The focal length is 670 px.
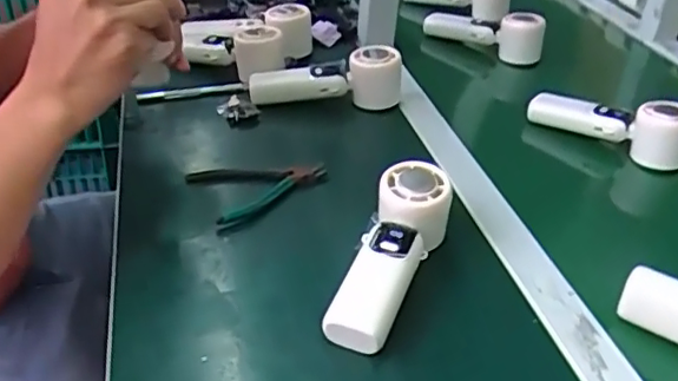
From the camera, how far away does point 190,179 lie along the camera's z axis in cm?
59.6

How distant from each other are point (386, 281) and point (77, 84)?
0.855ft

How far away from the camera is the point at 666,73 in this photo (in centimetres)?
100.3

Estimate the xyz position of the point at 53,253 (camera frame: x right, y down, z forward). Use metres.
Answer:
(-0.372, 0.081, 0.879)

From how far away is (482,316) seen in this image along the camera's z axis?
0.484 meters

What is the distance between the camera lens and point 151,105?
740 mm

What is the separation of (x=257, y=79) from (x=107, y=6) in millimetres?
249

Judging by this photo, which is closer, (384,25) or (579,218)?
(384,25)

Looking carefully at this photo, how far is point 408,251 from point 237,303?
128 mm

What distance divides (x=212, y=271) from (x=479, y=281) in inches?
7.98

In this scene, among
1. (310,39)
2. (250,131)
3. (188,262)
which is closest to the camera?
(188,262)

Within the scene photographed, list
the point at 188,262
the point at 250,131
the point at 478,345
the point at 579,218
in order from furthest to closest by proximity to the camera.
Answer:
the point at 579,218 → the point at 250,131 → the point at 188,262 → the point at 478,345

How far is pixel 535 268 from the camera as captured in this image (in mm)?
528

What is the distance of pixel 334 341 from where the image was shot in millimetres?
446

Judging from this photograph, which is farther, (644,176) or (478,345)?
(644,176)

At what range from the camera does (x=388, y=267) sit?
46.8cm

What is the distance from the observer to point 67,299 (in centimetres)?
71.1

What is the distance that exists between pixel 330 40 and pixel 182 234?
402mm

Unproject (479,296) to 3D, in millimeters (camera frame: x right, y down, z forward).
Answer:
(105, 79, 500)

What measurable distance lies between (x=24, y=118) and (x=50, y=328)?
0.989 feet

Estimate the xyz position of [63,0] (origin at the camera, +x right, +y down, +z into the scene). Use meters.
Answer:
(-0.197, -0.135, 0.479)

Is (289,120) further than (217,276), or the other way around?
(289,120)

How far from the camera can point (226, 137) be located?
690mm
